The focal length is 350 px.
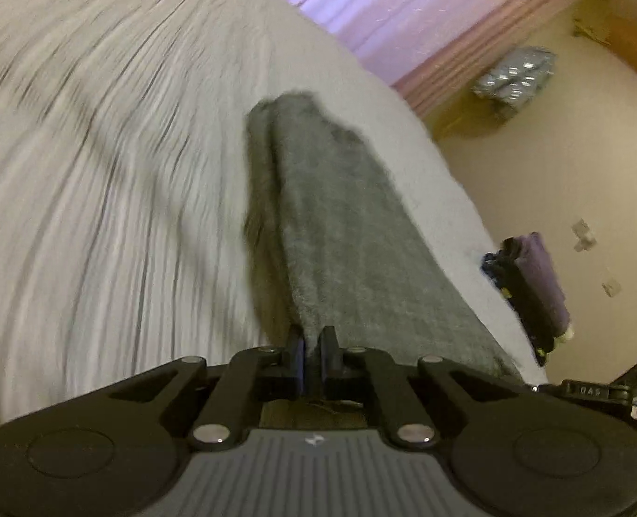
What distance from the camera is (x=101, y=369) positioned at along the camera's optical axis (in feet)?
0.35

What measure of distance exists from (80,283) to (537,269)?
92.8 cm

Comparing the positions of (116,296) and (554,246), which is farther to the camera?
(554,246)

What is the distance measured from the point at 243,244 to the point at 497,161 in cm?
235.1

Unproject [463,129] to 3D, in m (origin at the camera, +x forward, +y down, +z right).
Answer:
(2.280, -0.940, 1.053)

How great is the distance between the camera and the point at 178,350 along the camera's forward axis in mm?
139

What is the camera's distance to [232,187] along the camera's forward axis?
0.23 meters

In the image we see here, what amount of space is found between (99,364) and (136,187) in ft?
0.32

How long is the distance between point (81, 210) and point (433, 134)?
2.53 metres

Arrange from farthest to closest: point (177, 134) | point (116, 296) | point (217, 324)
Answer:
point (177, 134) > point (217, 324) > point (116, 296)

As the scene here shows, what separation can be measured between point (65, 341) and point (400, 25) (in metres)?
2.23

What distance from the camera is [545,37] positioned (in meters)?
1.82

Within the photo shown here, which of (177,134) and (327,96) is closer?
(177,134)

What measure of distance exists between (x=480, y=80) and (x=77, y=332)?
96.40 inches

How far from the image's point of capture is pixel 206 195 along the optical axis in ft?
0.68

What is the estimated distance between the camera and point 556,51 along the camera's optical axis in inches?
73.45

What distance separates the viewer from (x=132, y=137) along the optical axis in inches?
6.97

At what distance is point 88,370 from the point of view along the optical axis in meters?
0.10

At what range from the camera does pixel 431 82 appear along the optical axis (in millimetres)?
1979

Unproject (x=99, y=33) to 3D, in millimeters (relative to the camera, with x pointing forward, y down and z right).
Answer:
(187, -172, -166)

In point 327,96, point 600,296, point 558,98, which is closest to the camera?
point 327,96

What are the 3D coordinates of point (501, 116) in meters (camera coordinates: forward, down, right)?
(2.049, -0.981, 1.271)
